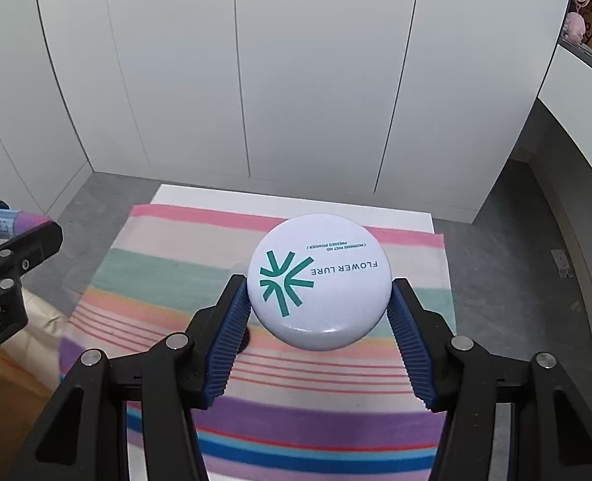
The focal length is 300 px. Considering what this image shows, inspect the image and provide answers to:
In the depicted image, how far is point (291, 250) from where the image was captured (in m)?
0.12

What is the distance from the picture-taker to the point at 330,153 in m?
0.96

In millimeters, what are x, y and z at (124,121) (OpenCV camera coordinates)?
(-691, -445, 997)

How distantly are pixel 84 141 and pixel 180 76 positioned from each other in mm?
713

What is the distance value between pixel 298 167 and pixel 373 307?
975mm

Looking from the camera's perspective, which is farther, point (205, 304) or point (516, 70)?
point (516, 70)

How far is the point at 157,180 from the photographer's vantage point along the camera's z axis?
1229mm

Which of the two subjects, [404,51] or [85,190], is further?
[85,190]

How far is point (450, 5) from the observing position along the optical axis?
0.50 m

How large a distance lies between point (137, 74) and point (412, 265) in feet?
3.31

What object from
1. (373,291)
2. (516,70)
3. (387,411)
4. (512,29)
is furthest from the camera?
(516,70)

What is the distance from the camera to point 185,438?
48 millimetres

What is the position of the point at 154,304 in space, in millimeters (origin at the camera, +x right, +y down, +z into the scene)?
(-216, 102, 423)

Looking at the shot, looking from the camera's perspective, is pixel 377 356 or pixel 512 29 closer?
pixel 377 356

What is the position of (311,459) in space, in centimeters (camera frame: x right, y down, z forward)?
(1.3, 27.1, 30.2)

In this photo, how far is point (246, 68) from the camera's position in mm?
765

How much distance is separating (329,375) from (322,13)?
0.77 meters

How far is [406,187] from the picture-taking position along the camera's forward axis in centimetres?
101.5

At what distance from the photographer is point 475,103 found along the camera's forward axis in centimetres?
69.8

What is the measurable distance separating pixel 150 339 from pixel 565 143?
1.78 meters

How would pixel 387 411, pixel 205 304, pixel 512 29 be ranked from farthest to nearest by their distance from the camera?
pixel 512 29
pixel 205 304
pixel 387 411

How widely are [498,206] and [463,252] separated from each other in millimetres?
372

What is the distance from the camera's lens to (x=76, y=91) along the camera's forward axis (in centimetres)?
90.1
